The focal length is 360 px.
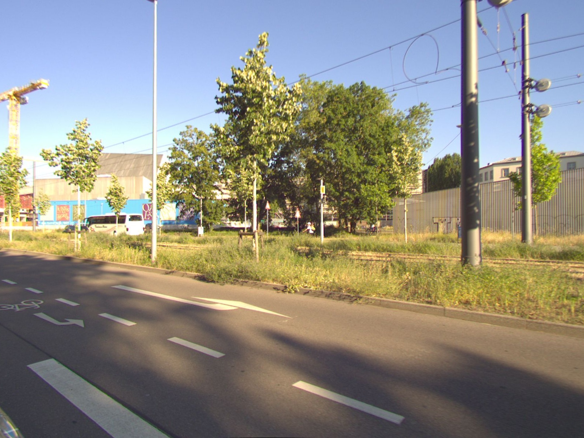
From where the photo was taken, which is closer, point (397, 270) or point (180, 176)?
point (397, 270)

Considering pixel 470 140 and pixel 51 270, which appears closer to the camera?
pixel 470 140

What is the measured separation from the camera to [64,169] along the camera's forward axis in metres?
16.4

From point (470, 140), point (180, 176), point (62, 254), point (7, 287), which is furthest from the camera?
point (180, 176)

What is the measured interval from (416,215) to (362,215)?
7018 millimetres

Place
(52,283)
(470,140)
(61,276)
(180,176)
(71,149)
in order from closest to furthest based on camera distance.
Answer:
(470,140) < (52,283) < (61,276) < (71,149) < (180,176)

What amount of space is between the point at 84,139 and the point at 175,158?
103ft

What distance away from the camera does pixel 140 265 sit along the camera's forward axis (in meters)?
11.4

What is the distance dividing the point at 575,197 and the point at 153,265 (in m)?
34.1

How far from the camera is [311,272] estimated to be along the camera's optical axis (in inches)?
327

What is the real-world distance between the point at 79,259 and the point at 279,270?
8.57 meters

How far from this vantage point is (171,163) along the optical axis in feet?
157

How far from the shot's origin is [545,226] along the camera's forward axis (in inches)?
1272

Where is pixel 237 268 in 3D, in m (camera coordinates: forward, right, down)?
(8.18, -1.25, 1.08)

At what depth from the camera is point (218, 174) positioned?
4525 cm

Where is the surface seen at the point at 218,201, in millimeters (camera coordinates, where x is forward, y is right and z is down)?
(45567, -9361, -2138)

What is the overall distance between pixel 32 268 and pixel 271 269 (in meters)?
8.74

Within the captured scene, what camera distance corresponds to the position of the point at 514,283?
6.14 metres

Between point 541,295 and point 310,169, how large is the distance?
33734 mm

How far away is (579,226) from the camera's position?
30967 mm

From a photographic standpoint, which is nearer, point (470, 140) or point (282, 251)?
point (470, 140)

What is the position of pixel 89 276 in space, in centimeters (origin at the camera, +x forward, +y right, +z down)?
(972, -558, 156)

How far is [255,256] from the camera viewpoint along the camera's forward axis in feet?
30.9
